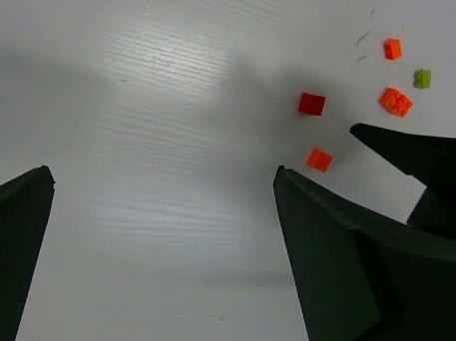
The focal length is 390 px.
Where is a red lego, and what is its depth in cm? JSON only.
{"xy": [311, 103], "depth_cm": 31.2}
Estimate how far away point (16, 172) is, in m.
0.249
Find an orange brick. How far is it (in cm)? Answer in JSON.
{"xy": [391, 45], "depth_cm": 33.1}
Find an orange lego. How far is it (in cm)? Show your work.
Position in the image: (396, 103)
Endpoints: (383, 94), (408, 111)
Span in pixels = √((408 − 383)² + (111 − 94)²) = 30 px
Physical span ≈ 2.8 cm
Depth = focal length × physical span / span in pixels = 390 × 2.8 / 30 = 36.4 cm
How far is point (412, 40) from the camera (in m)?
0.347
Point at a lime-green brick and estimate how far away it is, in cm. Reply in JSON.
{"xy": [422, 75], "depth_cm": 35.6}
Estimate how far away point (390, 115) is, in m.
0.361
